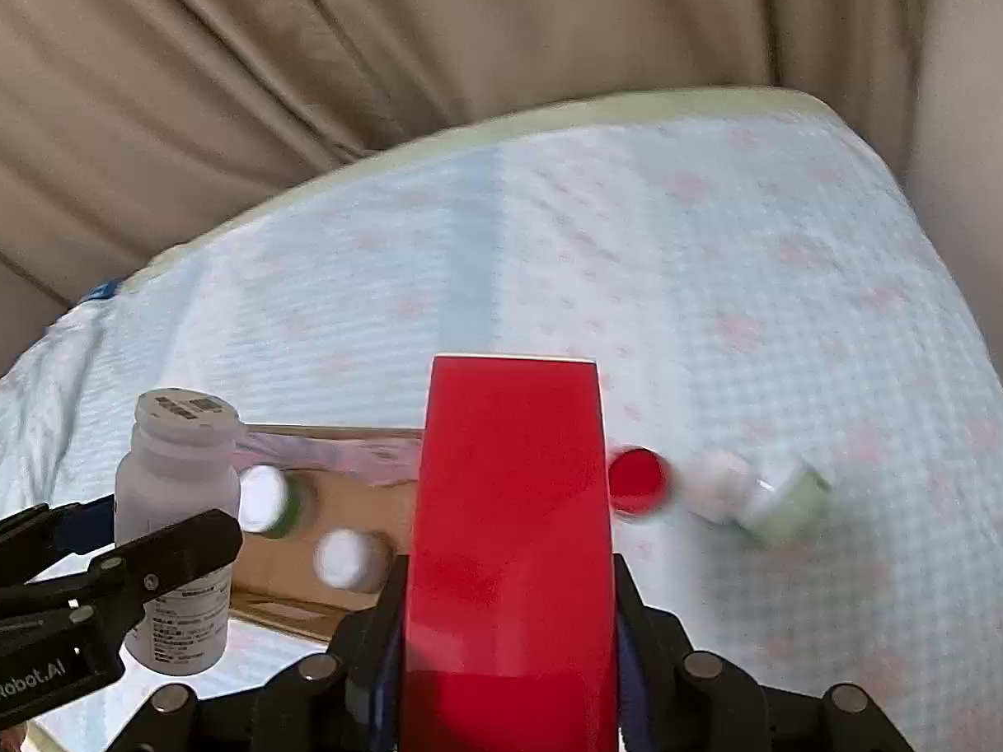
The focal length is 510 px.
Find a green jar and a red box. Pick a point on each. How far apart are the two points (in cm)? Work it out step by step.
Green jar: pixel (785, 506), depth ≈ 33.4 cm
Red box: pixel (513, 580), depth ≈ 10.1 cm
Offset across the image ≈ 20.6 cm
Depth offset = 33.4 − 10.1 = 23.3 cm
Total distance = √(offset across the image² + depth offset²) = √(20.6² + 23.3²) = 31.1 cm
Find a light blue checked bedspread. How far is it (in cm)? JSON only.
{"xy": [752, 291], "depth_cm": 41.3}
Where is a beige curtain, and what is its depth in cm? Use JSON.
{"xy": [420, 3], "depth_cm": 52.4}
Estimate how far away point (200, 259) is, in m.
0.780
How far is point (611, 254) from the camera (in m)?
0.480
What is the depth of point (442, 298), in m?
0.527
